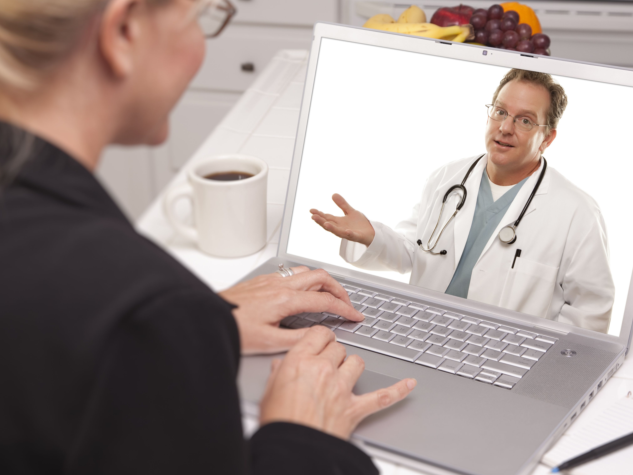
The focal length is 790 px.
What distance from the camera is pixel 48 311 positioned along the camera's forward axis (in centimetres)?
43

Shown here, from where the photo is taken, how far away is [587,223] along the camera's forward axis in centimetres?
86

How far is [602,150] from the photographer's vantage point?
0.86m

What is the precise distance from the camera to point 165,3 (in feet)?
1.78

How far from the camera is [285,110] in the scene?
1486mm

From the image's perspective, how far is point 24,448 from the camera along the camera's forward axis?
0.42 meters

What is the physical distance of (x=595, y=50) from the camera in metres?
2.25

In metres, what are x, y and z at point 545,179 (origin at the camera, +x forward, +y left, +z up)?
(0.88, -0.25, 0.06)

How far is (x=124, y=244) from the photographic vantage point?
48 centimetres

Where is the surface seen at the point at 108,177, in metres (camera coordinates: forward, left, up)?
(2.77, 0.74, 0.21)

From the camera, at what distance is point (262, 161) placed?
3.59 ft

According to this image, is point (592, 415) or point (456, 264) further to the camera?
point (456, 264)

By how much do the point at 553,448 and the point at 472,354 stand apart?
15cm

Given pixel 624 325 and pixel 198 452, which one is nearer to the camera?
pixel 198 452

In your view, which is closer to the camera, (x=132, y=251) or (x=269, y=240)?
(x=132, y=251)

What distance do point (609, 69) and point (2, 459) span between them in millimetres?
716

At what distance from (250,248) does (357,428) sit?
1.35 ft

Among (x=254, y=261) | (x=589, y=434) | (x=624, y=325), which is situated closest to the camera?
(x=589, y=434)

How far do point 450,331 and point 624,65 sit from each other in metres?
1.65

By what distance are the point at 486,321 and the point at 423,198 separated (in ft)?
0.53

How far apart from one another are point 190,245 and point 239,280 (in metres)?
0.14

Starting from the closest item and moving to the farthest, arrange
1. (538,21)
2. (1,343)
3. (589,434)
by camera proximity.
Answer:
(1,343)
(589,434)
(538,21)

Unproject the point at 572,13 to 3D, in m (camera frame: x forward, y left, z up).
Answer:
(2.22, -0.70, 0.62)
